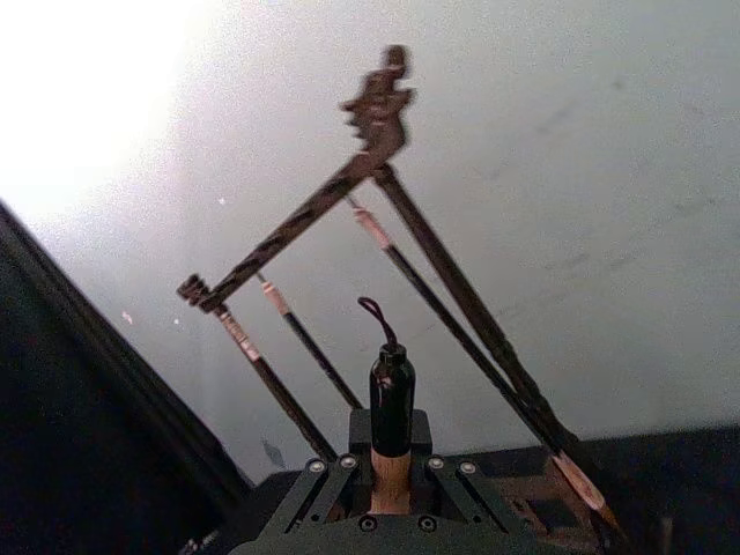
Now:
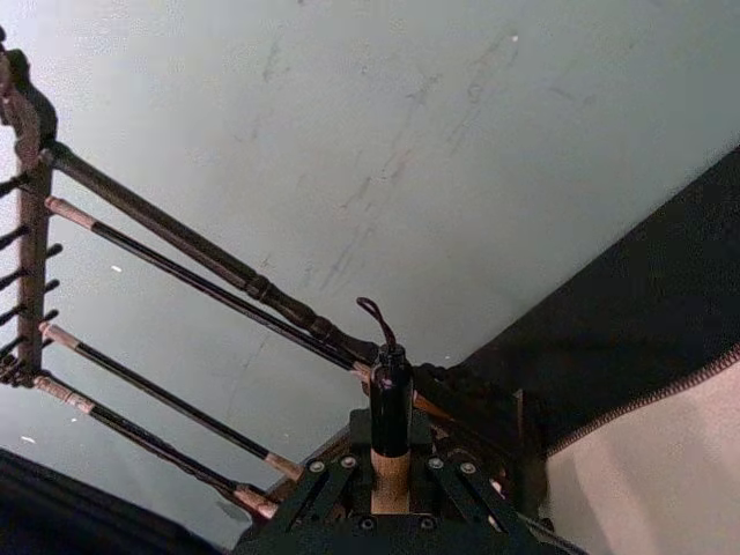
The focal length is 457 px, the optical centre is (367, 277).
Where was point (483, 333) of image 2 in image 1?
[614, 426]
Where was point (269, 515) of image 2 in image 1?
hidden
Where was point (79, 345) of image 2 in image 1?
[290, 312]
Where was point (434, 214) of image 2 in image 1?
[632, 311]
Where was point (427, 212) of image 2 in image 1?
[626, 306]
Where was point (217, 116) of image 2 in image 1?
[470, 145]
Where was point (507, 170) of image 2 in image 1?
[735, 306]
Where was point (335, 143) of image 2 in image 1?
[572, 214]
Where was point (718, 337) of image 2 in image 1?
out of view
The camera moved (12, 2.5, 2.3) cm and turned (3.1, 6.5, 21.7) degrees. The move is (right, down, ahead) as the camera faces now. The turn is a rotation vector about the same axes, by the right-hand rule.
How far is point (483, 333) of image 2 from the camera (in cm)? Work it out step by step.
Match in image 1: (614, 426)
Lens distortion: small
Corrected for the turn = (614, 426) rotated by (-3.1, -6.5, -21.7) degrees = (594, 355)
Shift in x = 594 - 483 = 111 px
Pixels from centre = 594 - 367 = 227 px
Depth = (focal length * move right - pixels from centre * move ahead) / shift = (457 * 12 - 227 * 2.3) / 111 = (5484 - 522.1) / 111 = 4961.9 / 111 = 44.7 cm
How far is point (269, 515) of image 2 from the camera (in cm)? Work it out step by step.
Match in image 1: hidden, so can't triangulate
Depth ≈ 38.7 cm
